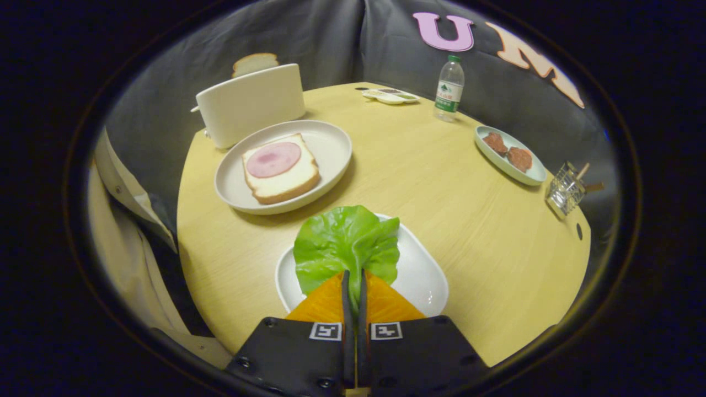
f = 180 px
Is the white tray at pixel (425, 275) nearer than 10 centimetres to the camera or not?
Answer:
nope
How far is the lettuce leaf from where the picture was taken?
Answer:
The lettuce leaf sits about 15.3 centimetres away.
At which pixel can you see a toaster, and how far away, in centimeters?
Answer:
(251, 102), 24.6 centimetres
